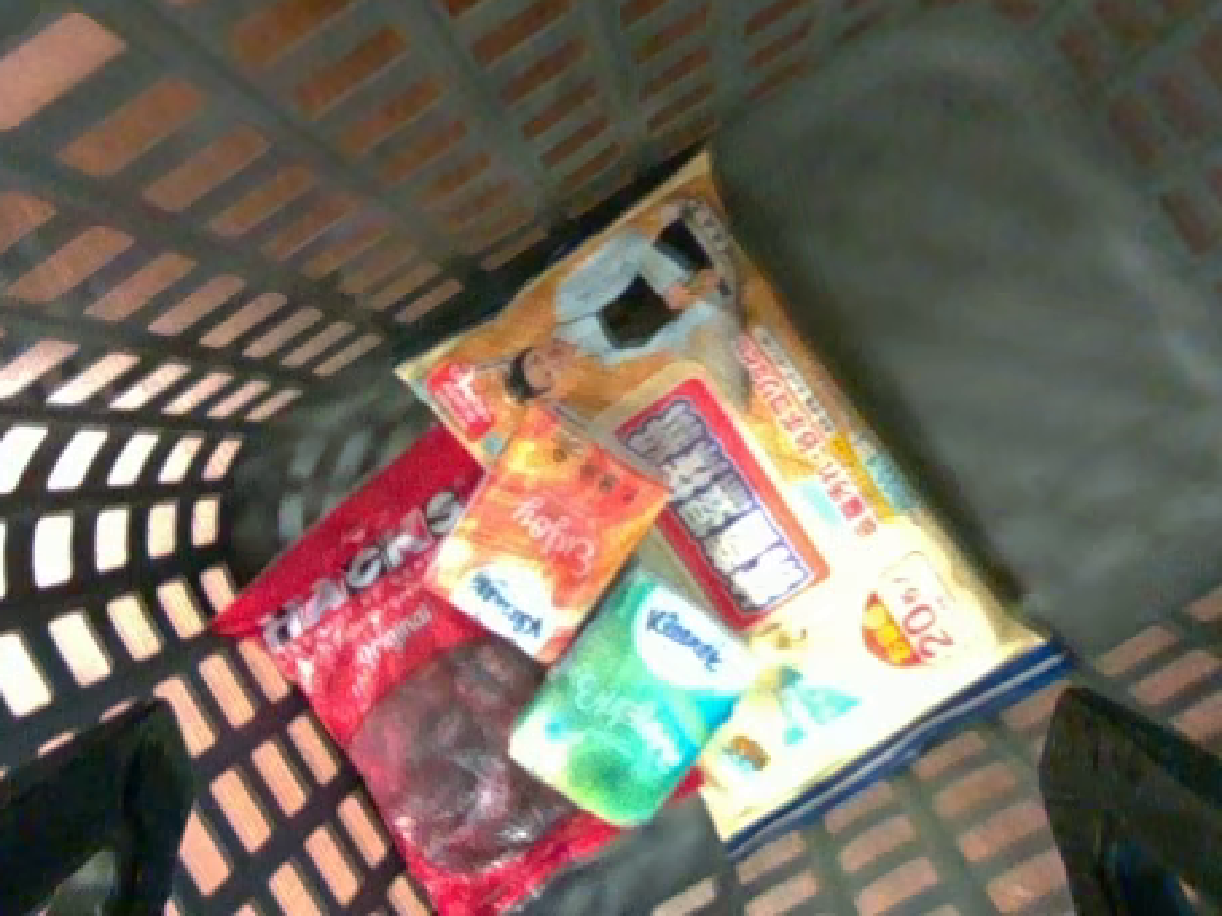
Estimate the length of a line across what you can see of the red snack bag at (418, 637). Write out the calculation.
Physical span: about 15.1 cm
Edges: (326, 520), (587, 852)
Span in pixels = sqrt((587 - 326)^2 + (852 - 520)^2) = 422 px
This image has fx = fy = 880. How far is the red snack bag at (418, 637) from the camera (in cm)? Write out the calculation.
Depth = focal length * physical span / span in pixels = 880 * 15.1 / 422 = 31.5 cm
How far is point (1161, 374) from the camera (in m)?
0.322
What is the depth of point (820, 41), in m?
0.294
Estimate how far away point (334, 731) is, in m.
0.308
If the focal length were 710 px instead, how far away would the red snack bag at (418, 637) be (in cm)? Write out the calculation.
Depth = focal length * physical span / span in pixels = 710 * 15.1 / 422 = 25.4 cm
